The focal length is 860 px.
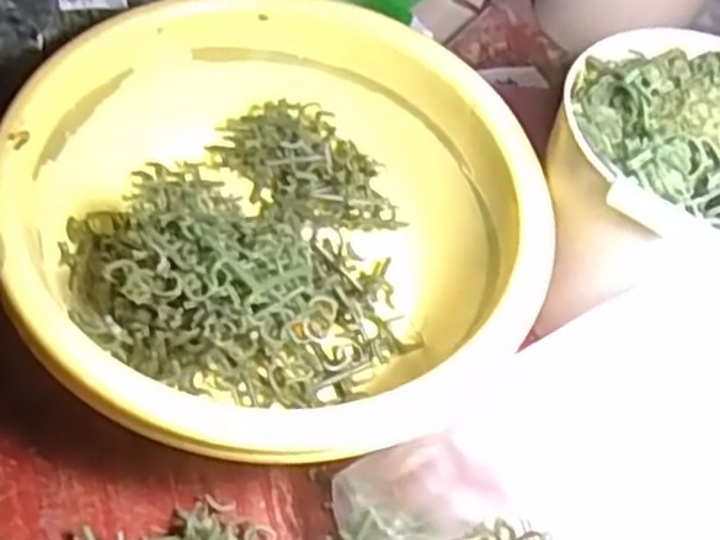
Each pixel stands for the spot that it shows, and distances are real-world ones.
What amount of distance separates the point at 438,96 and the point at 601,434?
0.17 meters

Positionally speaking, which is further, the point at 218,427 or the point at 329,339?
the point at 329,339

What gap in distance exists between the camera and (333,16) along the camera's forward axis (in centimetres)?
41.7

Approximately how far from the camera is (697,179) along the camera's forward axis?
342 millimetres

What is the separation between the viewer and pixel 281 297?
0.34 metres

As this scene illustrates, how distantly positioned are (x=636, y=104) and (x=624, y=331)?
0.297 feet

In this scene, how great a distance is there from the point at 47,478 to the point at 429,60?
25.4 centimetres

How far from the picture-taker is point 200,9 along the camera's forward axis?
0.40 m

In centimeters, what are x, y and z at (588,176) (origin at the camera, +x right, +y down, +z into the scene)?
(9.1, -3.8, 35.6)

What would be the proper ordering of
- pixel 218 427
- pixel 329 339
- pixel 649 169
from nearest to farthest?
pixel 218 427 < pixel 649 169 < pixel 329 339

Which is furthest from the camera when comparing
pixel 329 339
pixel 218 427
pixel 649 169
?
pixel 329 339

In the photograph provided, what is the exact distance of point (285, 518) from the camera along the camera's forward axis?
36.0cm

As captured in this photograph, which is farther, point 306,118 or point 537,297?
point 306,118

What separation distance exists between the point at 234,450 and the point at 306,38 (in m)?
0.22

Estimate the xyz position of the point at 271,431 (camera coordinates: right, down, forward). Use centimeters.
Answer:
(-3.1, 5.5, 29.8)

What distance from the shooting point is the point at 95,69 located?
0.38 metres

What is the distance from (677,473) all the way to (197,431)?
19.1 cm

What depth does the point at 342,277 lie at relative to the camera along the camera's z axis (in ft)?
1.30

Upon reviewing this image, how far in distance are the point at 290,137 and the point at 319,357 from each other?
0.12 meters

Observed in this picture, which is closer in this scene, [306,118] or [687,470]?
[687,470]

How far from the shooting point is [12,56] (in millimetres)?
410

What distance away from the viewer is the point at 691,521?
0.36 meters

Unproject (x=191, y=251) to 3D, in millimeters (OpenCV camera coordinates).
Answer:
(-69, -8, 342)
